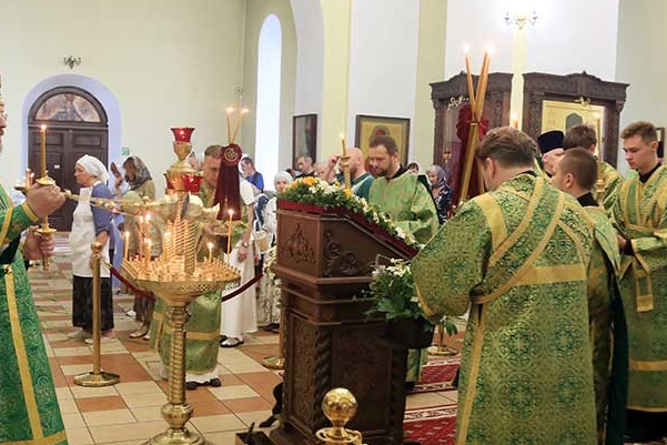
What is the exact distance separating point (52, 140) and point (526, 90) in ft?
39.6

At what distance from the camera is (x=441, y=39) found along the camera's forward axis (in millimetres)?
13879

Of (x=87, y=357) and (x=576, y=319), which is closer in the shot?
(x=576, y=319)

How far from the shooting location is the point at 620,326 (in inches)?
141

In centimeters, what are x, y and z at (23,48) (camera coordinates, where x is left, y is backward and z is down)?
(685, -1752, -385)

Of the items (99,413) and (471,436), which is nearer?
(471,436)

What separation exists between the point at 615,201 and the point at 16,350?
4021mm

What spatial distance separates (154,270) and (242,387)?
7.85 feet

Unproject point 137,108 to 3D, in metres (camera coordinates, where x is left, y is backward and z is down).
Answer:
(4.63, -18.74, -2.69)

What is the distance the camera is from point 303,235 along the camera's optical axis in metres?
4.54

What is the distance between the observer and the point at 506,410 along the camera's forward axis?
110 inches

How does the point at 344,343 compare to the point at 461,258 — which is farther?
the point at 344,343

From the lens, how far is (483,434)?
2814 mm

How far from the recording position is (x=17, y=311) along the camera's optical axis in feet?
10.7

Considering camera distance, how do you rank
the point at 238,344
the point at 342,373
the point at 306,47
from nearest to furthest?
the point at 342,373
the point at 238,344
the point at 306,47

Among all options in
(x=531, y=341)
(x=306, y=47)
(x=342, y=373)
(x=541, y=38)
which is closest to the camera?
(x=531, y=341)

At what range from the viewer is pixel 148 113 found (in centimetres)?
1886

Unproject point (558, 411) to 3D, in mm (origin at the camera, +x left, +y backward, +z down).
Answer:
(-786, -2816, 661)

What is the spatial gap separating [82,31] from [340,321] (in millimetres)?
15611

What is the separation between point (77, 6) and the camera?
58.9 feet

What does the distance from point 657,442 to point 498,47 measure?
7.47 meters

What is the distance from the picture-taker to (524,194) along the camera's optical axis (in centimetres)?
288

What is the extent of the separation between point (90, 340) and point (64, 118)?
1238 centimetres
